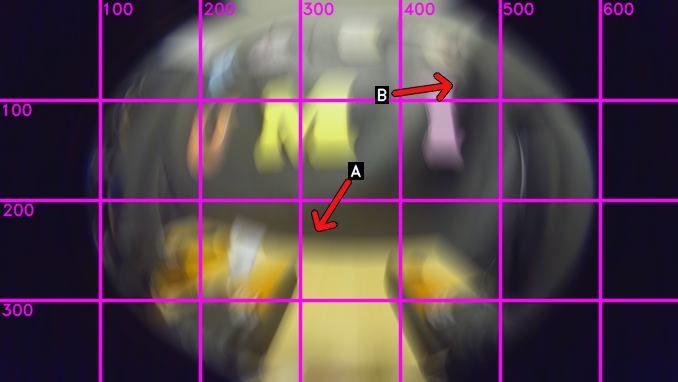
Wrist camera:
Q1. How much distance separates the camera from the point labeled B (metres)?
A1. ~0.402 meters

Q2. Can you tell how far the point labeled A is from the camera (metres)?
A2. ~0.516 meters

